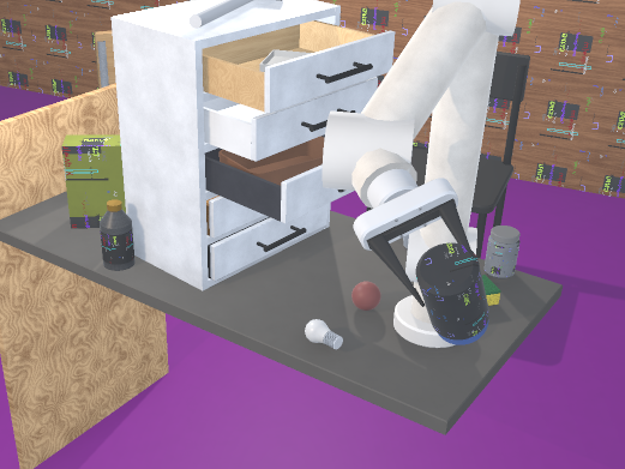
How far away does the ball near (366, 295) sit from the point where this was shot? 164 cm
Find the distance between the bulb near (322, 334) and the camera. 154 cm
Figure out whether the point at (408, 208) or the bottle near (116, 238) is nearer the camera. The point at (408, 208)
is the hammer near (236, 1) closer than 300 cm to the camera Yes
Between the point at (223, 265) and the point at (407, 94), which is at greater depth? The point at (223, 265)
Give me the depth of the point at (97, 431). 243 cm
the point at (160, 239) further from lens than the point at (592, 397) No
